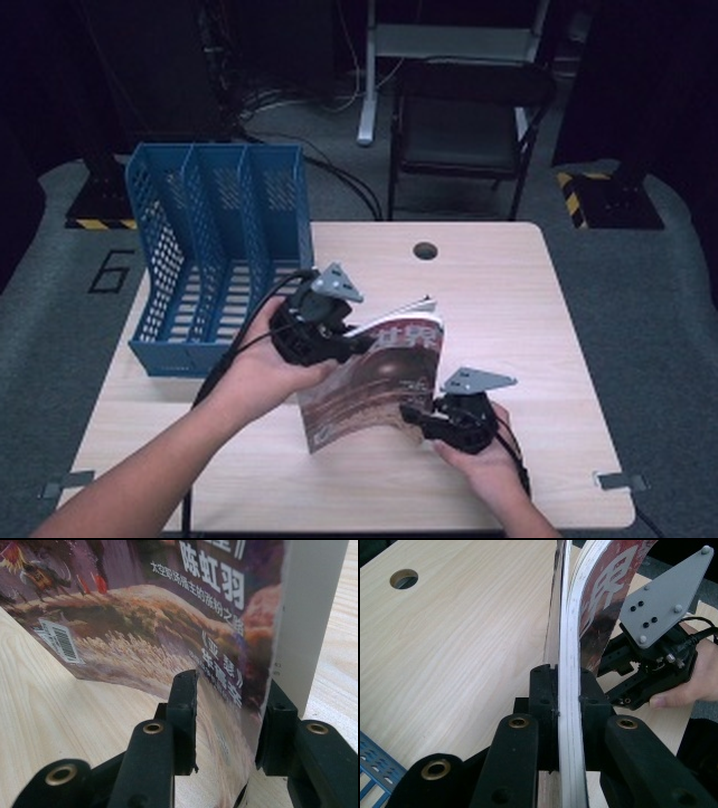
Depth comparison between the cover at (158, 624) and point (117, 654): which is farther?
Point (117, 654).
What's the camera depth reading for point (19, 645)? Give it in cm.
Approximately 27.9 cm.
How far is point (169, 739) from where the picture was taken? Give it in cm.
Approximately 6.4 cm.
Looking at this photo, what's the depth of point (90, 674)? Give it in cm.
Approximately 20.4 cm.
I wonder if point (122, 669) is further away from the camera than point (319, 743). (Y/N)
Y.
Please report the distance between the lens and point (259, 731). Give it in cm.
Approximately 6.9 cm.
